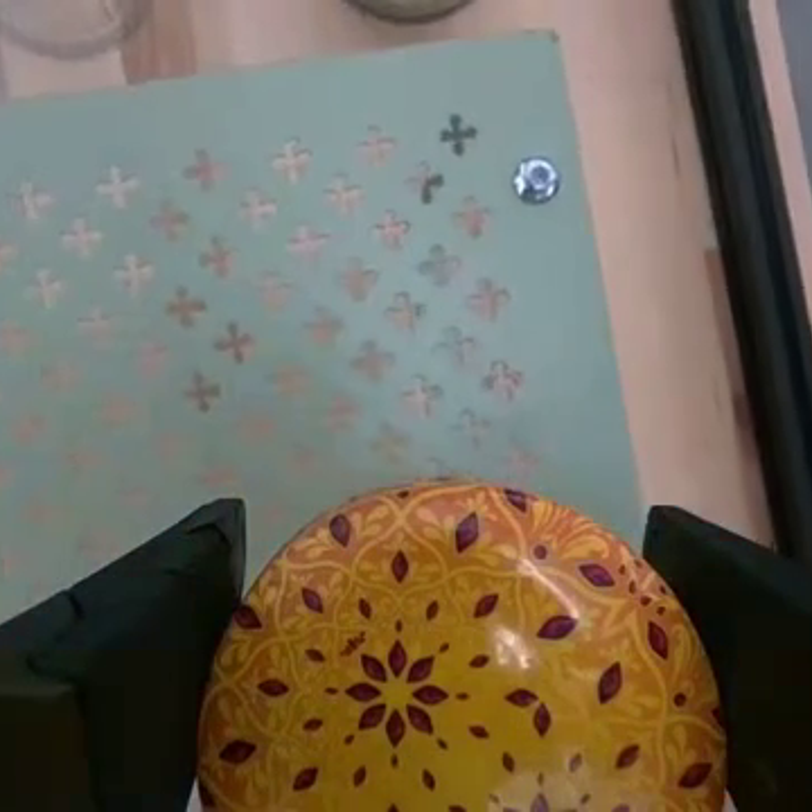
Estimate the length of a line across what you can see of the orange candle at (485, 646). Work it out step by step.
Real size ≈ 5.3 cm
Edge pixels: (219, 646), (702, 646)
Size in pixels = 702 − 219 = 483 px
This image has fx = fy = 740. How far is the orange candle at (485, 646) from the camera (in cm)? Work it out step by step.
Depth = focal length × real size ÷ size in pixels = 740 × 5.3 ÷ 483 = 8.1 cm
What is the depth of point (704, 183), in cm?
29.6
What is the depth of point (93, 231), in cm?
13.1
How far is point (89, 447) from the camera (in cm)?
13.1
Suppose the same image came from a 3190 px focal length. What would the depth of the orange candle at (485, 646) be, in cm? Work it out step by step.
Depth = focal length × real size ÷ size in pixels = 3190 × 5.3 ÷ 483 = 35.0 cm
